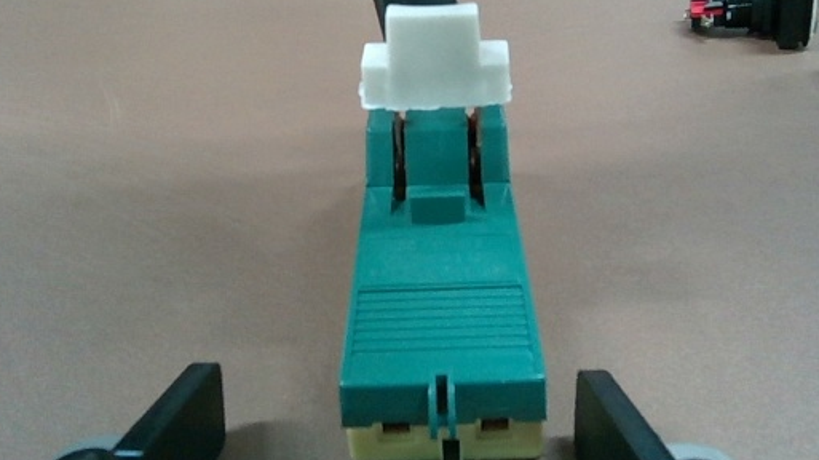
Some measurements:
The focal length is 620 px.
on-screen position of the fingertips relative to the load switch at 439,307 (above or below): below
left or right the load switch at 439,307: right
